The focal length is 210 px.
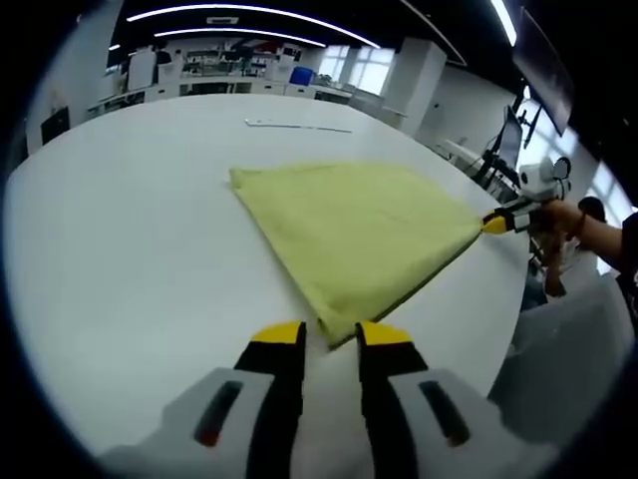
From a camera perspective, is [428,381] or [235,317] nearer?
[428,381]

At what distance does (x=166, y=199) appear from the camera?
179mm

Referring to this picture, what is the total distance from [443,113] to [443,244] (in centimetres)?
500.3

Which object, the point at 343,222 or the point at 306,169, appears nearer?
the point at 343,222

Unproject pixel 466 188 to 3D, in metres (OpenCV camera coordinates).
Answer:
(0.411, -0.139, 0.521)

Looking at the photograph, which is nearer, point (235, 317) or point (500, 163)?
point (235, 317)

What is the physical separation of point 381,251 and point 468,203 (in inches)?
15.06

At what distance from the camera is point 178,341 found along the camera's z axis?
0.305 ft

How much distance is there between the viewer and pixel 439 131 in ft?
12.657

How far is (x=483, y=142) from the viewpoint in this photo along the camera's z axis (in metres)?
3.131

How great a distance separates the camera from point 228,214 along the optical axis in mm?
189

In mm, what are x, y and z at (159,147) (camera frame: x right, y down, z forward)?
(-298, -155, 259)

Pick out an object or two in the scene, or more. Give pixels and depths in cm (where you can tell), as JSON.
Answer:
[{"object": "yellow-green garment", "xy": [354, 230], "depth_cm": 20.5}, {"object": "white table", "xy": [120, 259]}]

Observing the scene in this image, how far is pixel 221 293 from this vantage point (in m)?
0.129

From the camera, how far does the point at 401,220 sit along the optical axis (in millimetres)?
247

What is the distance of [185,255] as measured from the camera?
0.140 m

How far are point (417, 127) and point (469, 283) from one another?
4642 mm

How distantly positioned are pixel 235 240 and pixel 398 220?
0.183 metres
